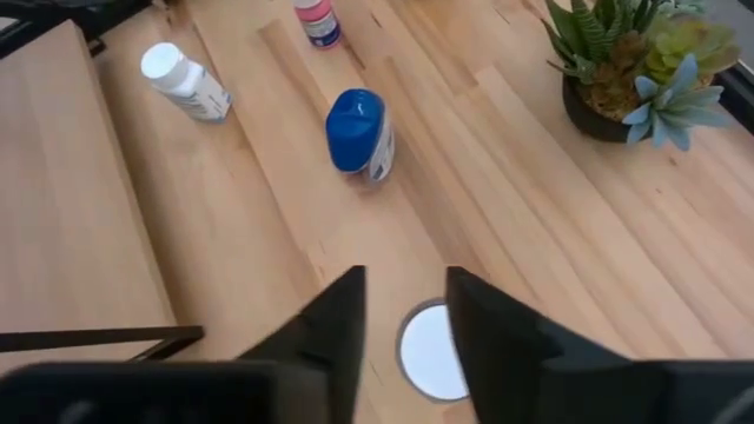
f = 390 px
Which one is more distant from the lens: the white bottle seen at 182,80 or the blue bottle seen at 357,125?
white bottle
